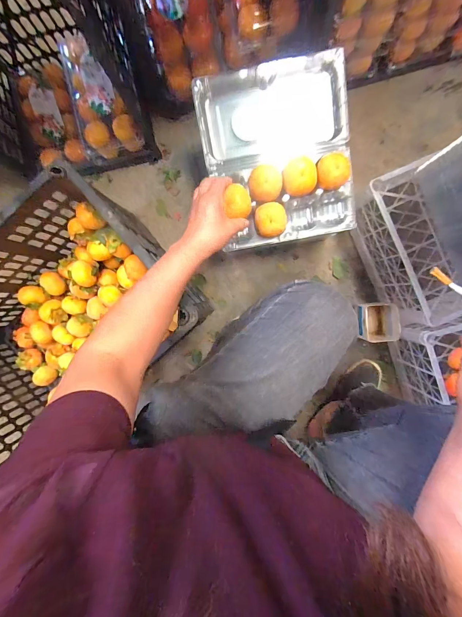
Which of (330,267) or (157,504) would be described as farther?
(330,267)

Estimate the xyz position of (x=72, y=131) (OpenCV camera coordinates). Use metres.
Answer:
(-0.385, -0.428, 0.683)

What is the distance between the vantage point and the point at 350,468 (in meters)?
0.411

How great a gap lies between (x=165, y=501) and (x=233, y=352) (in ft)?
0.783

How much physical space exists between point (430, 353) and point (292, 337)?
14.44 inches

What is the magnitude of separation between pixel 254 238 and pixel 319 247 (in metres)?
0.241

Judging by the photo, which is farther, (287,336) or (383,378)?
(383,378)

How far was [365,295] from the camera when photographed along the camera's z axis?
2.368ft

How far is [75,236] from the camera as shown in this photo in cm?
57.9

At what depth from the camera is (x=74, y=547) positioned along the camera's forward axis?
147 millimetres

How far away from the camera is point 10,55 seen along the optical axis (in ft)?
2.132

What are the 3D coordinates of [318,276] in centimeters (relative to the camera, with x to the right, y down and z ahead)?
(22.5, -8.1, 72.6)

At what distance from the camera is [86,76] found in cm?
61.4

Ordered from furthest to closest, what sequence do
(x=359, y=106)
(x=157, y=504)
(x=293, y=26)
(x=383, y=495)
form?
1. (x=359, y=106)
2. (x=293, y=26)
3. (x=383, y=495)
4. (x=157, y=504)

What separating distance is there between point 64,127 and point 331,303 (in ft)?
2.479

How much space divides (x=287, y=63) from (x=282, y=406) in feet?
1.882

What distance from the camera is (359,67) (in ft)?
2.083

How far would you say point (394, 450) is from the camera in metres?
0.387

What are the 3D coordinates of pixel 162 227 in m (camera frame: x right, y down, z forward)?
(-0.176, -0.207, 0.719)

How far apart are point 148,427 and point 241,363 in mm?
186

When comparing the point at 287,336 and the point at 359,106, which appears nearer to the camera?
the point at 287,336

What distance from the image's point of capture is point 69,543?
0.483ft

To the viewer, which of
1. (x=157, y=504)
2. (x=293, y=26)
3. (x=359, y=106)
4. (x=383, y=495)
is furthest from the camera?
(x=359, y=106)
